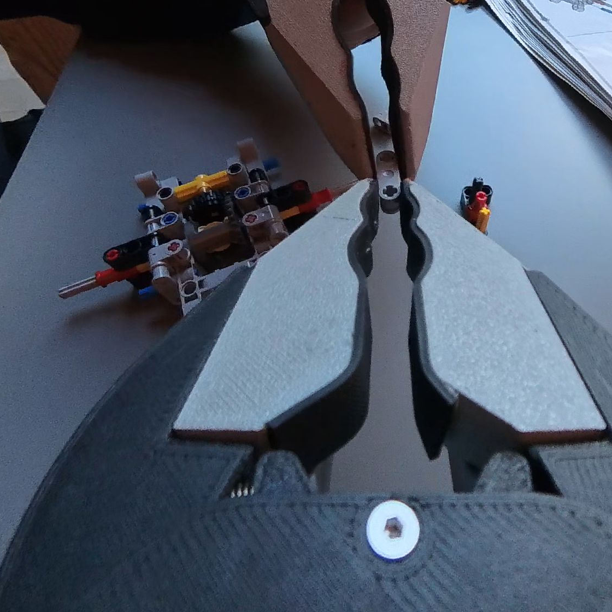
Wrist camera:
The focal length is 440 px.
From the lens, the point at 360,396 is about 0.081 m away.
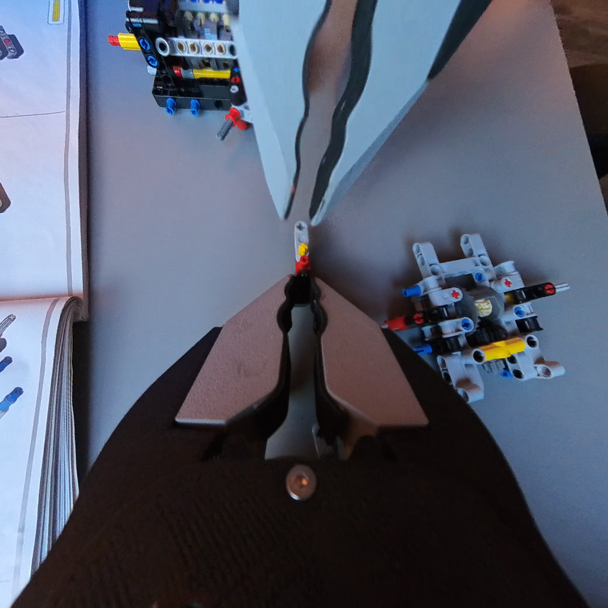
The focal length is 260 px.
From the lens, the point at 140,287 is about 0.147 m away.
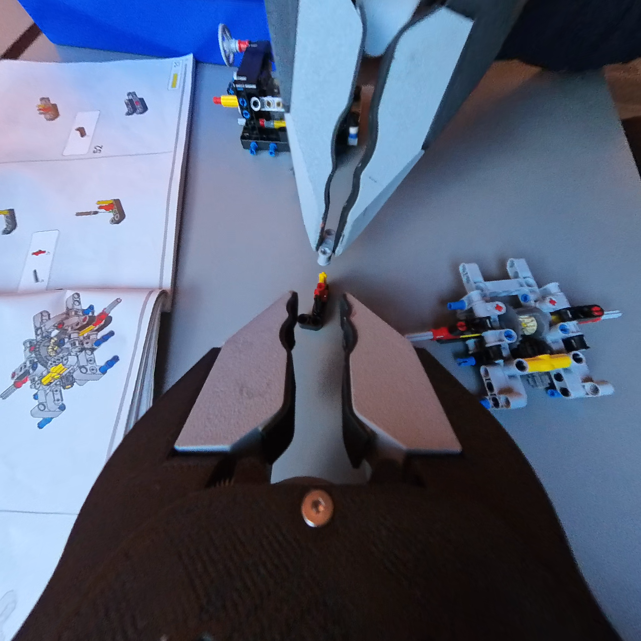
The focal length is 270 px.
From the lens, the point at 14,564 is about 0.122 m away.
